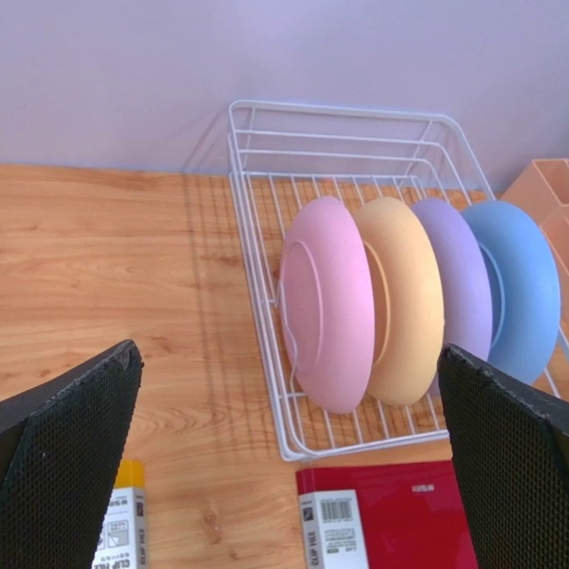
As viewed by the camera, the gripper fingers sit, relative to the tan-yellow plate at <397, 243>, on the left.
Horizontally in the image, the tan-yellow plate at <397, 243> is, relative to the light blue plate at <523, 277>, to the left.
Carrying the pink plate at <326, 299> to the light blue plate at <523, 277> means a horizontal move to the right in the frame.
